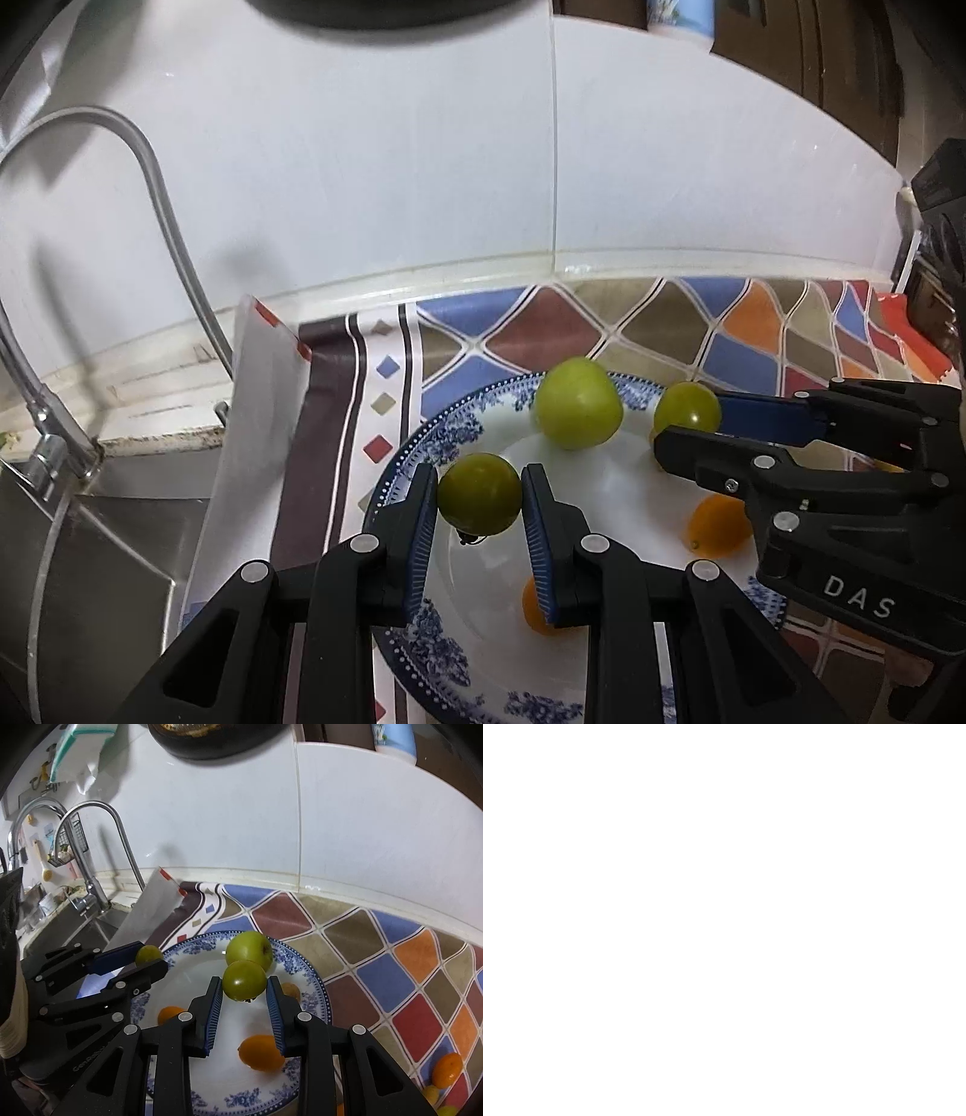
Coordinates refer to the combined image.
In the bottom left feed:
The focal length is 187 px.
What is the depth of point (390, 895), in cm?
19.3
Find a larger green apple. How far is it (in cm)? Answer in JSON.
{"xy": [250, 949], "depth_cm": 17.6}
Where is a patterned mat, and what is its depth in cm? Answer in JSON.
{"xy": [393, 965], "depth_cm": 18.1}
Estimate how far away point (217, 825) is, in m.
0.24
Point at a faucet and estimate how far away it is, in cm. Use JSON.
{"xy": [122, 833], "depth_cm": 19.4}
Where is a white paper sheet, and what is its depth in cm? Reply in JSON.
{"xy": [151, 908], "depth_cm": 27.1}
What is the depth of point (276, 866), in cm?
25.0
